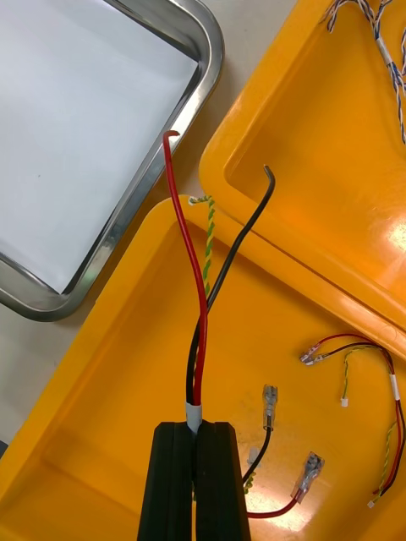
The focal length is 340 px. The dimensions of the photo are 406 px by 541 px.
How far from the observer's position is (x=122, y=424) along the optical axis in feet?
1.003

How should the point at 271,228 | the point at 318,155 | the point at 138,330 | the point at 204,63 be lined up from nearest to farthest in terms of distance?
the point at 271,228
the point at 204,63
the point at 318,155
the point at 138,330

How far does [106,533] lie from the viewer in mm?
294

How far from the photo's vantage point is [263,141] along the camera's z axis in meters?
0.257

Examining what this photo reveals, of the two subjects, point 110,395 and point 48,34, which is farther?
point 110,395

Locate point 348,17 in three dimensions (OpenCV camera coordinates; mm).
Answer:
(111, -183, 239)

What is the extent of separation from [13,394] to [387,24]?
43.3 centimetres

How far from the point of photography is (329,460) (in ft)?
0.994

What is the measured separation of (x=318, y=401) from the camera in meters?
0.293

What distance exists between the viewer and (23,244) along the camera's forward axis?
0.914 feet

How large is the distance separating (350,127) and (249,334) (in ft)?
0.597

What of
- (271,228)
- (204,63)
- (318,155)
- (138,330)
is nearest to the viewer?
(271,228)

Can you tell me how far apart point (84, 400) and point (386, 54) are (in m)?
0.369

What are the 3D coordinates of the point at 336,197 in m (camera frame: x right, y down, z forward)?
(0.111, -0.057, 0.262)

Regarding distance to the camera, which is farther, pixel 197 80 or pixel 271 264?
pixel 197 80

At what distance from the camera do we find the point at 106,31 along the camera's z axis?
24.7cm

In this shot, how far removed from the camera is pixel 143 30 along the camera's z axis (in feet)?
0.808

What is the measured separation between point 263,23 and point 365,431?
348mm

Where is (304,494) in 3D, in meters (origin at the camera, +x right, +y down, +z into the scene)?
(0.103, 0.212, 0.311)

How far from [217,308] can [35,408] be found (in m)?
0.155

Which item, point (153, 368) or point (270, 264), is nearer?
point (270, 264)

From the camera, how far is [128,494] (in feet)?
1.045

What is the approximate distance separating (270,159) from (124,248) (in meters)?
0.136
